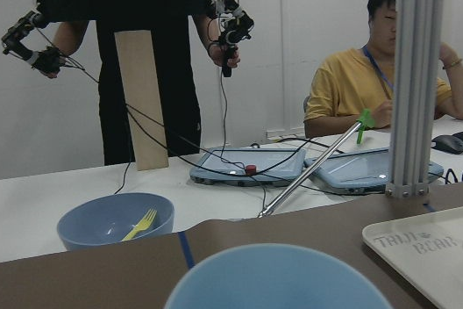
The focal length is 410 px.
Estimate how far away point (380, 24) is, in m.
1.53
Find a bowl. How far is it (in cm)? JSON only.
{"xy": [99, 222], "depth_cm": 75.5}
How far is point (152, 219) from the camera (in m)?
0.77
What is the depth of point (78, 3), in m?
1.01
